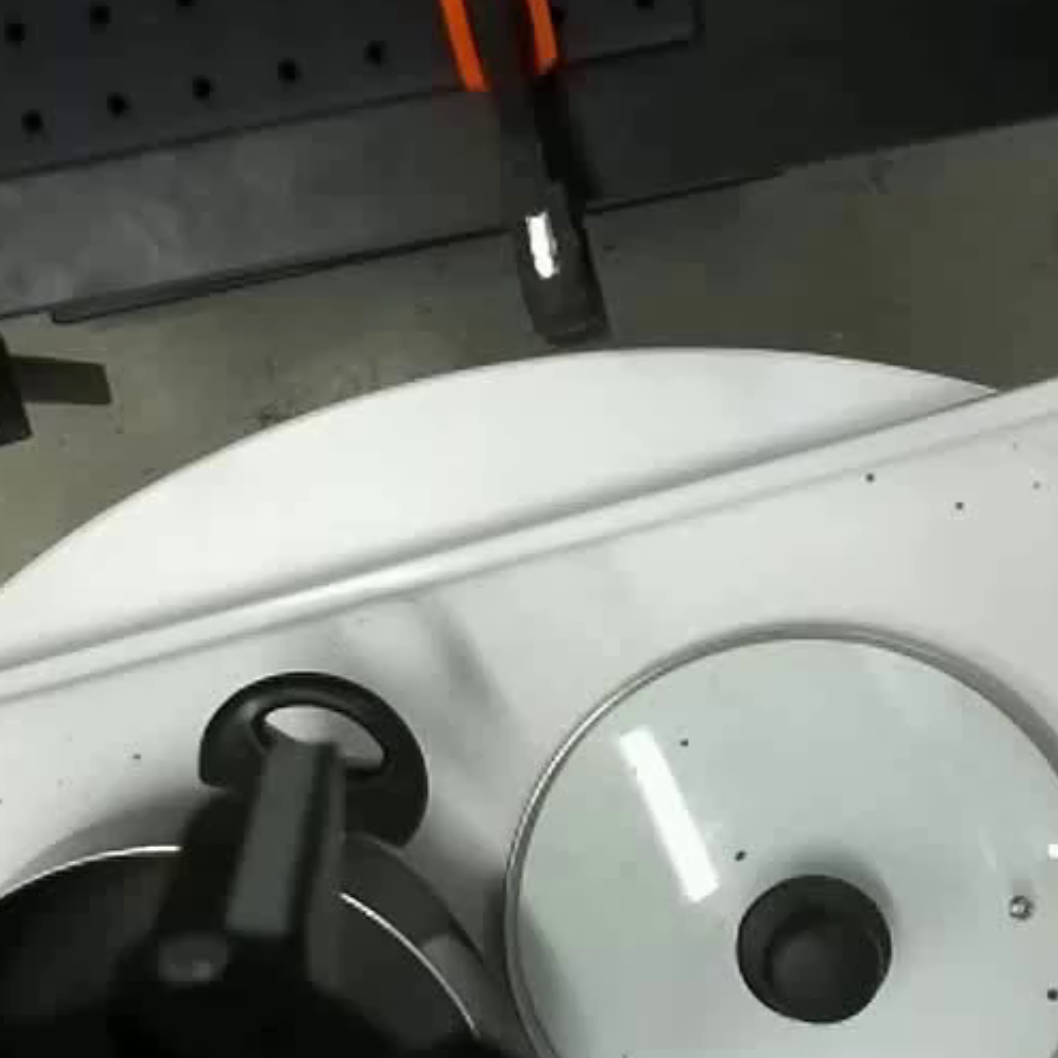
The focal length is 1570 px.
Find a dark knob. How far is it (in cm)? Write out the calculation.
Location: (813, 945)
Opposite edges: (740, 924), (886, 972)
Size in the image = sqrt((886 - 740)^2 + (972 - 924)^2) = 154 px
Physical size: about 5.8 cm
Depth = focal length * physical size / size in the image = 1570 * 5.8 / 154 = 59.1 cm
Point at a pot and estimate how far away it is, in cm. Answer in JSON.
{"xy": [43, 945], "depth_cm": 67.5}
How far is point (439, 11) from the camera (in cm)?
45.3
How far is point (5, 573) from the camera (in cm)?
148.6
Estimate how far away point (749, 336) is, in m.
1.298
